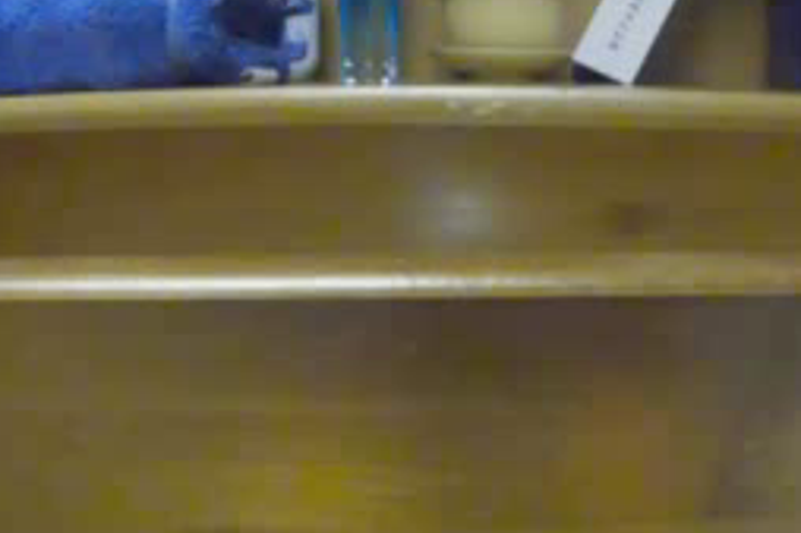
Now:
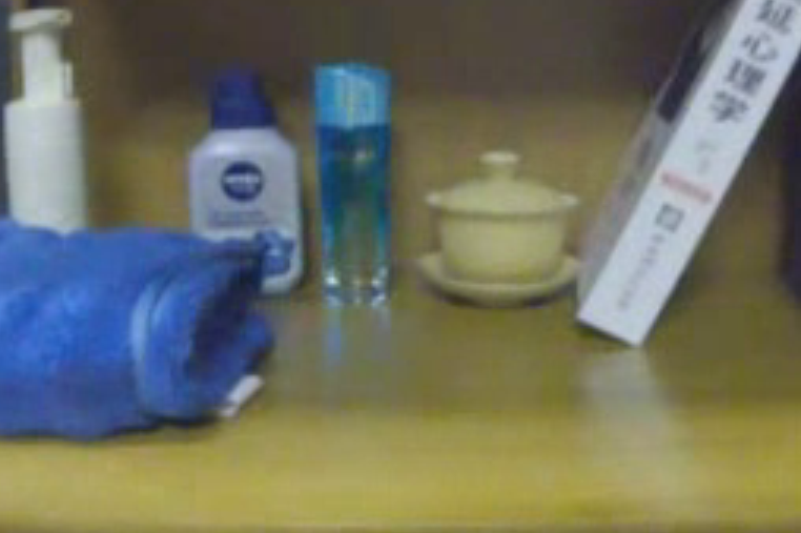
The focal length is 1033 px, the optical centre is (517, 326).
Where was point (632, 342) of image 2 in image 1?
[623, 86]
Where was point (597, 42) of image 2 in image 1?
out of view
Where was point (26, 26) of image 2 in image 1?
out of view
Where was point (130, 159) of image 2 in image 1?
out of view
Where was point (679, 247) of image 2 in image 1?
out of view
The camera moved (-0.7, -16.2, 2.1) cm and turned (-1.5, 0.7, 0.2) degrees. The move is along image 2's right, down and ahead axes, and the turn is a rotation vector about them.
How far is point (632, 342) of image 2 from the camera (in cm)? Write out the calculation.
In image 1: (623, 86)
Lens distortion: too large to triangulate
Estimated depth: about 48.8 cm
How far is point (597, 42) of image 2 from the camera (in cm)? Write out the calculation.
In image 1: out of view, so can't triangulate
Estimated depth: about 60.7 cm
